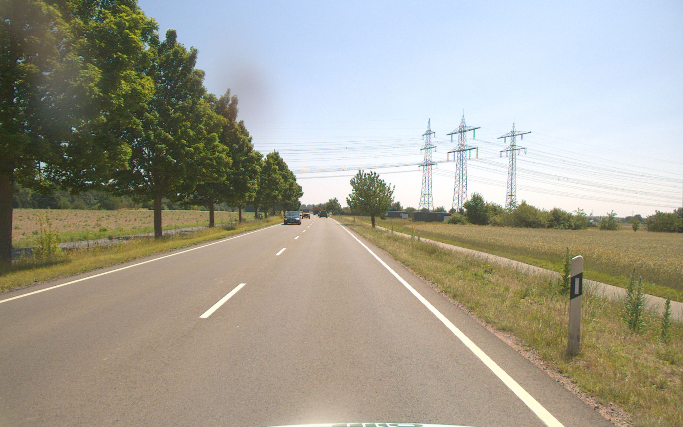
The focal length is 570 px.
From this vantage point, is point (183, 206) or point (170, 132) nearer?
point (170, 132)

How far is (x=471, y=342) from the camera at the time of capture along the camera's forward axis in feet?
22.7

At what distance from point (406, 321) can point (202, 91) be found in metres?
26.1

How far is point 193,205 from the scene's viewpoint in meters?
47.5

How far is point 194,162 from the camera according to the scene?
112 feet

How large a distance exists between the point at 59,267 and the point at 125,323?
323 inches

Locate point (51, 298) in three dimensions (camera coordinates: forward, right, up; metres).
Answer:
(9.97, -5.14, -1.46)

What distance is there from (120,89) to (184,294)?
791cm

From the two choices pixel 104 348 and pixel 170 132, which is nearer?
pixel 104 348

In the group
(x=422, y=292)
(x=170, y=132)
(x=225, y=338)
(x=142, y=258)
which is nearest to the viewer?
(x=225, y=338)

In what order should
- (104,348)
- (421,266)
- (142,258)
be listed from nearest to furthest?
(104,348)
(421,266)
(142,258)

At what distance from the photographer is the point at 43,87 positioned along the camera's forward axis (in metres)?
13.7

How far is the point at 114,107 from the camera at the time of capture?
16.2m

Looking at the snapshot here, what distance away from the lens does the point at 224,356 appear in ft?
20.1

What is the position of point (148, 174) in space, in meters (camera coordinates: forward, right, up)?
(30.69, -10.62, 1.82)

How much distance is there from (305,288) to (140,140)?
66.2 ft

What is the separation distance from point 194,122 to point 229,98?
16.3 m

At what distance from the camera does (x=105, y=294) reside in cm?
1055

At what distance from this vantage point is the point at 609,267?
1010 inches

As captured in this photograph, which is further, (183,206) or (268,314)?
(183,206)

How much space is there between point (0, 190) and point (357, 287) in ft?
44.8

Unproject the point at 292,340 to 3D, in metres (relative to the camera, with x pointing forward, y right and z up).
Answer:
(6.84, -0.65, -1.48)

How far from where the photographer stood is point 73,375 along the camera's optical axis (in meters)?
5.42
